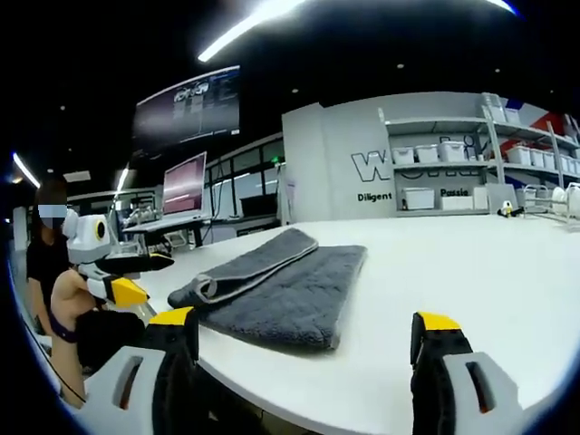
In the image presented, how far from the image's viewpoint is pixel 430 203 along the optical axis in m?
2.028

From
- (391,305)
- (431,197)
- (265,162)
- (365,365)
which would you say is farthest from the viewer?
(265,162)

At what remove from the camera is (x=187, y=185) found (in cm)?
66.9

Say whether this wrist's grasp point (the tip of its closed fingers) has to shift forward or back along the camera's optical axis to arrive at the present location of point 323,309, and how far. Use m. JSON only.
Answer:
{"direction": "forward", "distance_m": 0.054}

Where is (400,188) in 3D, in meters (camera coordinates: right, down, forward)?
(1.447, -0.567, 2.526)

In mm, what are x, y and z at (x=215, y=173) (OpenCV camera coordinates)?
(-2473, -1533, 4903)

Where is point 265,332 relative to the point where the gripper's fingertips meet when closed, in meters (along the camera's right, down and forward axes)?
(-0.043, 0.038, 0.022)

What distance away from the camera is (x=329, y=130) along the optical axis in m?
2.900

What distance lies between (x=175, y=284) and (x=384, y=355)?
0.377 m

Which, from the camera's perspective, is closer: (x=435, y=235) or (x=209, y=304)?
(x=209, y=304)

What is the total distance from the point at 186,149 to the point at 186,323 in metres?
0.803

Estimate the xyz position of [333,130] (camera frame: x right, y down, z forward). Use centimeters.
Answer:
(53.0, -160.4, 286.7)

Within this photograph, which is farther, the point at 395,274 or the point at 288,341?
the point at 395,274

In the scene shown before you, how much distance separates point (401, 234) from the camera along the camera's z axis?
0.593 metres

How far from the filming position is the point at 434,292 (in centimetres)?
19.6

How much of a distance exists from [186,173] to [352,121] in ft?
9.300

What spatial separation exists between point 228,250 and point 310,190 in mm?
2479

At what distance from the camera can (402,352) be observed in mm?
115

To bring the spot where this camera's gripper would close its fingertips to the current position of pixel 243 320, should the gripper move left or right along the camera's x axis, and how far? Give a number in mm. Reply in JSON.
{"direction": "left", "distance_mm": 71}

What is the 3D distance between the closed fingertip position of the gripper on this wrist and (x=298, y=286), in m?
0.127

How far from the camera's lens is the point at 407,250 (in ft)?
1.310

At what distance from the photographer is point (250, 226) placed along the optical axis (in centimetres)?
264.0

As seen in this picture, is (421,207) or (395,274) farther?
(421,207)

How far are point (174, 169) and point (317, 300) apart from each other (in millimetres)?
872

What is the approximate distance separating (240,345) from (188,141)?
768 mm

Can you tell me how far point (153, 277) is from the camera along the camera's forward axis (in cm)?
34.6

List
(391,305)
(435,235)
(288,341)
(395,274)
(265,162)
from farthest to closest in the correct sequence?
1. (265,162)
2. (435,235)
3. (395,274)
4. (391,305)
5. (288,341)
